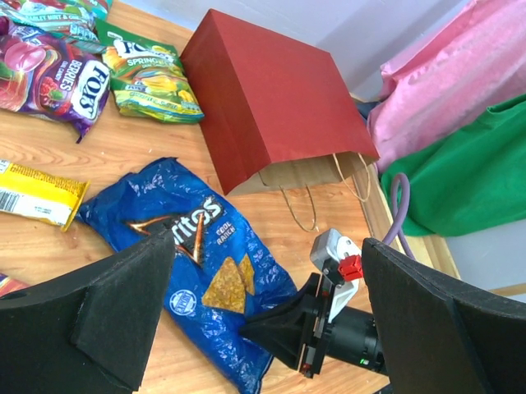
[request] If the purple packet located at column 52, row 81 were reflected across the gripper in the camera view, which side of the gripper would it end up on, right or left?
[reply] right
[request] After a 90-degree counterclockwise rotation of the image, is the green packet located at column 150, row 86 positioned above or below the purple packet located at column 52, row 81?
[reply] above
